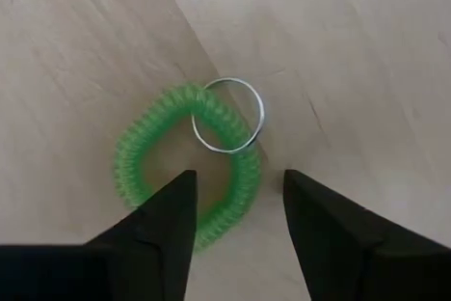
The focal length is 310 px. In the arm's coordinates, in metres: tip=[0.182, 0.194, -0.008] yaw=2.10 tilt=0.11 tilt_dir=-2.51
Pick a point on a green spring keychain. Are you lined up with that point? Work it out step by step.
Green spring keychain: at (150, 168)
Spot straight below the gripper: (237, 181)
Error right in the image ≈ -0.029 m
Error up in the image ≈ 0.006 m
Image right, in the arm's axes = (cos(yaw), sin(yaw)) = (cos(2.10), sin(2.10)) = (-0.505, 0.863)
Image up, in the arm's axes = (-sin(yaw), cos(yaw)) = (-0.863, -0.505)
Move = error right · image right + error up · image up = -0.029 · (-0.505, 0.863) + 0.006 · (-0.863, -0.505) = (0.009, -0.028) m
Goal = tip + move = (0.182, 0.194) + (0.009, -0.028) = (0.191, 0.166) m
Length of the move = √(0.009² + (-0.028)²) = 0.029 m
Lined up (within 0.02 m)? 0.029 ≥ 0.02, so no
